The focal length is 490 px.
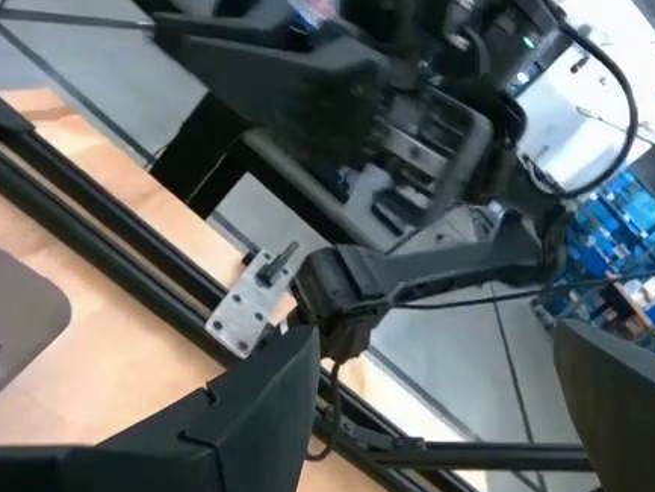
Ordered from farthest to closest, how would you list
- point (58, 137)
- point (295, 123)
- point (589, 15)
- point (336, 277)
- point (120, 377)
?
point (589, 15) → point (58, 137) → point (336, 277) → point (120, 377) → point (295, 123)

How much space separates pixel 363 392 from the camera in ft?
1.927

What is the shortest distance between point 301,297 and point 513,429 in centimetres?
286.4

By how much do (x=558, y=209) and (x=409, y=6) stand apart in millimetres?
298

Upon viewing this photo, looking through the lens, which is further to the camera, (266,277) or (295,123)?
(266,277)

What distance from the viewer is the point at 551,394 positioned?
3.650 metres

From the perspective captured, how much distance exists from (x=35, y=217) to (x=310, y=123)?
33.4 centimetres

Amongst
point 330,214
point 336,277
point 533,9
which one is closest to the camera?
point 533,9

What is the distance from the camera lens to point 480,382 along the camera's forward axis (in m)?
3.019

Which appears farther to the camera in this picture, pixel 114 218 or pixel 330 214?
pixel 330 214

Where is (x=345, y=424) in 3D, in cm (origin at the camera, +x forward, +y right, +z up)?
(49.6, 2.0, -18.2)

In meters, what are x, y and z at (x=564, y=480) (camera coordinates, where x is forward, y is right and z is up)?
(2.799, 1.451, -1.437)

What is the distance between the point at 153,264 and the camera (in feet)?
1.630

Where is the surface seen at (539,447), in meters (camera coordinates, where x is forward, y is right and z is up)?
(0.474, 0.217, -0.207)

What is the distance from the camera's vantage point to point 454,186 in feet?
0.689

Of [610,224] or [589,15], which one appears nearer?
[589,15]

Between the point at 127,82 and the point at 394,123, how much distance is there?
9.266 ft

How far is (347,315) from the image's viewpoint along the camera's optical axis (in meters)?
0.439

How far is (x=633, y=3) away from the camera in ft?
11.364

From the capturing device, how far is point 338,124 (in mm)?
222

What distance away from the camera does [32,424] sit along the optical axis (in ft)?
1.083

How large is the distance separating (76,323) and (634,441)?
1.352ft

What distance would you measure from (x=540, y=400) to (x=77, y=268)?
3647mm
